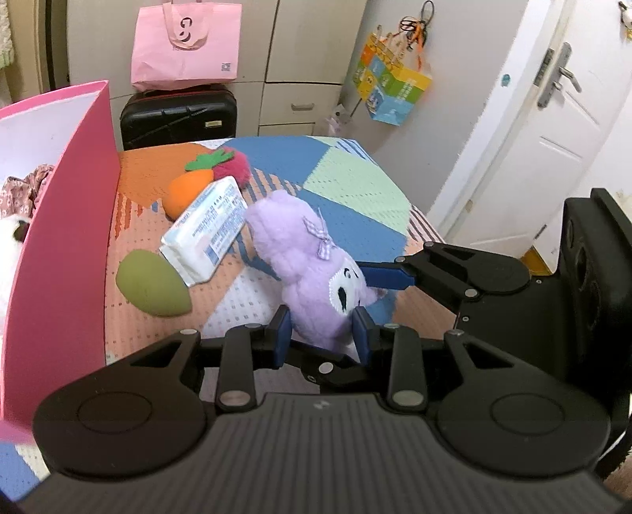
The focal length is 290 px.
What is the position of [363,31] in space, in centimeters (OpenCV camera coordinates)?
(17.3, -82.6, 92.1)

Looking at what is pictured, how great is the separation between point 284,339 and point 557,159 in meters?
1.186

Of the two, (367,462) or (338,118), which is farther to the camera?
(338,118)

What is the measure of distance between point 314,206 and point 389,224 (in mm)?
83

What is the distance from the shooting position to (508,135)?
66.6 cm

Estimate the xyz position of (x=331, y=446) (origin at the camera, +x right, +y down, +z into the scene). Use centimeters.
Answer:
(0.2, 3.6, 4.4)

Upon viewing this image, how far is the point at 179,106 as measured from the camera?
689 millimetres

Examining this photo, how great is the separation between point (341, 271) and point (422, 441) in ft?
0.404

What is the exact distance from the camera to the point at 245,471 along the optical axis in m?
0.036

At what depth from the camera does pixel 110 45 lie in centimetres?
56.8

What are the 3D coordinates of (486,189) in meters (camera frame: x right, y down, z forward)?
(0.518, -0.170, 0.798)

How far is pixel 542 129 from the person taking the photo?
2.153ft

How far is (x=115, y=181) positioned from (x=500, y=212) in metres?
1.113

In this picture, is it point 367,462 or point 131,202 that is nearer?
point 367,462

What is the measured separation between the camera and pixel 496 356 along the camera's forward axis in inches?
2.88

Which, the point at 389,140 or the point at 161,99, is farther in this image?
the point at 389,140

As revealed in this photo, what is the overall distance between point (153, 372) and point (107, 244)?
202 mm

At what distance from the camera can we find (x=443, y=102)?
0.697 m

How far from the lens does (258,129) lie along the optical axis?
1108 mm

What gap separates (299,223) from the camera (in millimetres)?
155

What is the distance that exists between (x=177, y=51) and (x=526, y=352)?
3.036 feet

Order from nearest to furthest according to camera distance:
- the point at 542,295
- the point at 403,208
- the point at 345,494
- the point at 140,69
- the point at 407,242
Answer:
1. the point at 345,494
2. the point at 542,295
3. the point at 407,242
4. the point at 403,208
5. the point at 140,69

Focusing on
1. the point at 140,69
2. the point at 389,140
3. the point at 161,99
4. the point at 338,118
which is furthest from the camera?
the point at 338,118
